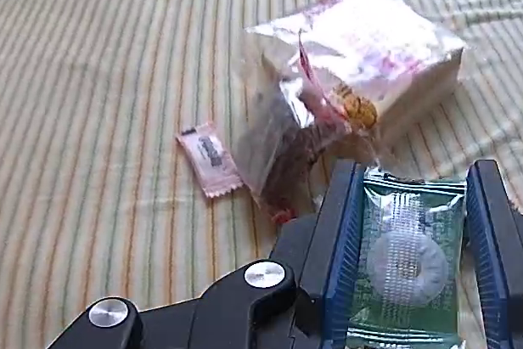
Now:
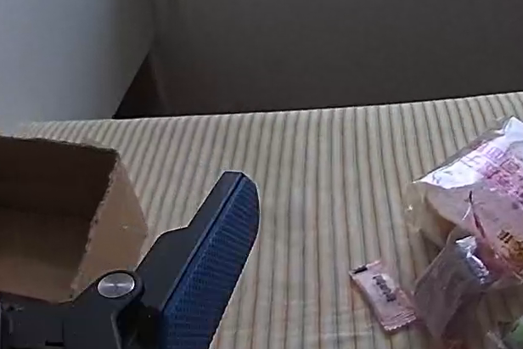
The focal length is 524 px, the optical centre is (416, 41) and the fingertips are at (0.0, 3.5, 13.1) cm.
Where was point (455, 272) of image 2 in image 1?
[275, 119]
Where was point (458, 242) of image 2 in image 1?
[282, 86]
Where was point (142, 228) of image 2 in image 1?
out of view
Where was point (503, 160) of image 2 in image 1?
[352, 18]
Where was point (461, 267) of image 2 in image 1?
[281, 114]
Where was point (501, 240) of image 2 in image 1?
[336, 93]
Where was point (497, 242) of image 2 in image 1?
[329, 93]
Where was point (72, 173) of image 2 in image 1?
out of view
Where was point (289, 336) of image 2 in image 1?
[103, 204]
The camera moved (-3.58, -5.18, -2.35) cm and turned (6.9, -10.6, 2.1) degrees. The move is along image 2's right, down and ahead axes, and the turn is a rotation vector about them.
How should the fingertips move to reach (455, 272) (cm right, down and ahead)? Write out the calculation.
Same point in image 1: (275, 119)
Lens distortion: too large to triangulate
Depth by eye ≈ 23.2 cm
Right of the camera ≈ 1.9 cm
Down from the camera ≈ 11.0 cm
From the fingertips = (right, down, depth) - fingertips = (1.9, 11.0, 23.2) - (0.0, 3.5, 13.1) = (1.9, 7.5, 10.1) cm
Between the fingers? no
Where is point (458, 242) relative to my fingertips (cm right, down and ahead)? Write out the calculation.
Same point in image 1: (282, 86)
Lens distortion: too large to triangulate
Depth by eye ≈ 24.0 cm
Right of the camera ≈ 2.1 cm
Down from the camera ≈ 9.7 cm
From the fingertips = (right, down, depth) - fingertips = (2.1, 9.7, 24.0) - (0.0, 3.5, 13.1) = (2.1, 6.2, 10.9) cm
Between the fingers? no
